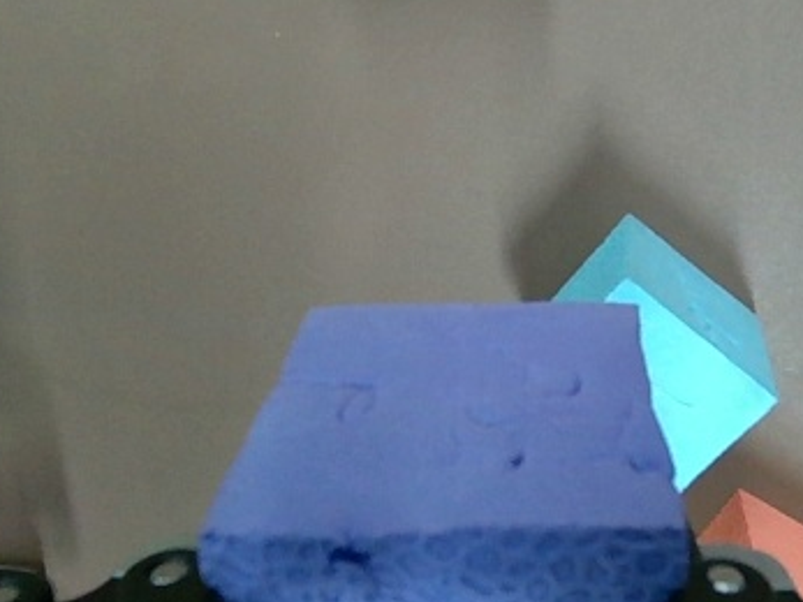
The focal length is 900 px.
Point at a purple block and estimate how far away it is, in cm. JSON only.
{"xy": [445, 538], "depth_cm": 10.5}
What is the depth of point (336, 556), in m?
0.105
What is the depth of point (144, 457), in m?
0.374
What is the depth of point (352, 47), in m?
0.313
